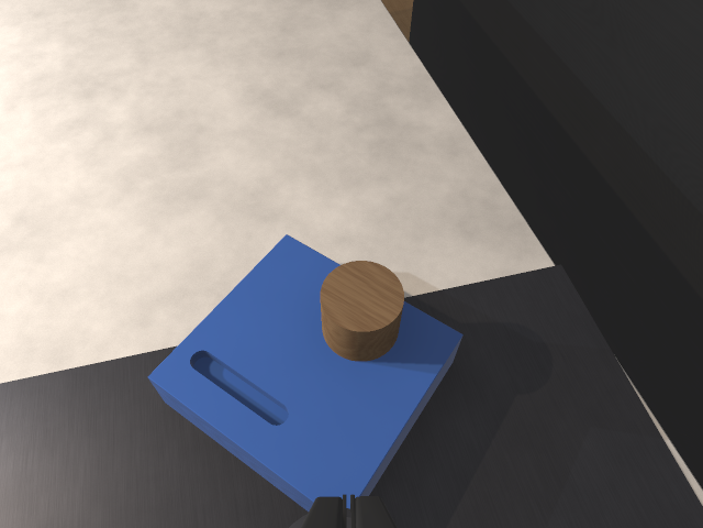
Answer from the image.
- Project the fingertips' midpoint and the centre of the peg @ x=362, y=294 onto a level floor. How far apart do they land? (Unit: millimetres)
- 152 mm
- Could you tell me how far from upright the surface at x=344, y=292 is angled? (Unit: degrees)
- 90°
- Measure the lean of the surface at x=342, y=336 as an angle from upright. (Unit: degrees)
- 0°
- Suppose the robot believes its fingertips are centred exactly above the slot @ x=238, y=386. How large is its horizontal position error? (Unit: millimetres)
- 128 mm
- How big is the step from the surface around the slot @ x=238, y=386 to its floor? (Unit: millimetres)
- 10 mm
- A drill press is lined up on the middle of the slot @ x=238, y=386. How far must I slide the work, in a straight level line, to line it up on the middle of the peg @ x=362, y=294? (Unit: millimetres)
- 89 mm
